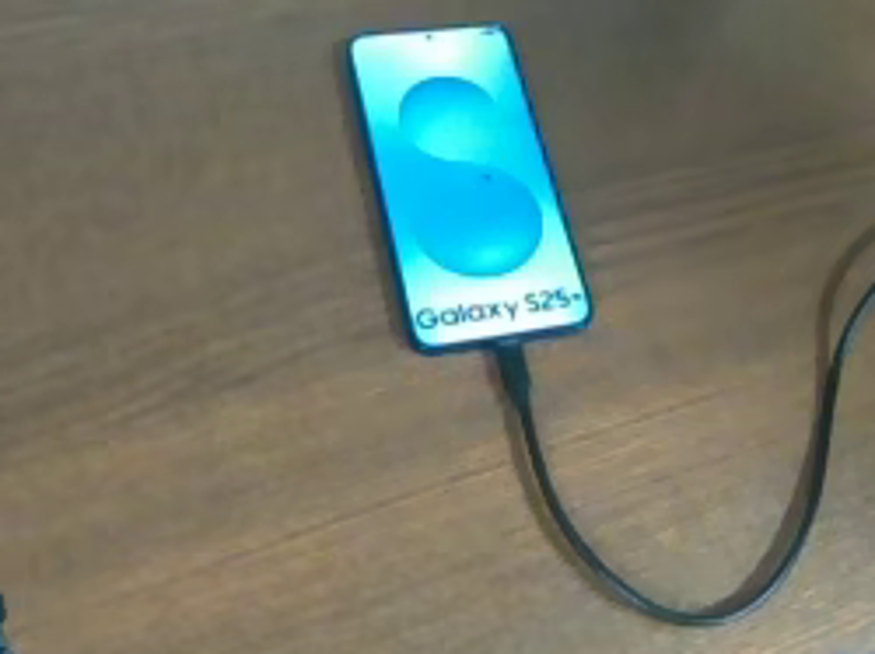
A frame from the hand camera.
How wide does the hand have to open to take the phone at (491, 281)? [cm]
About 7.5 centimeters.
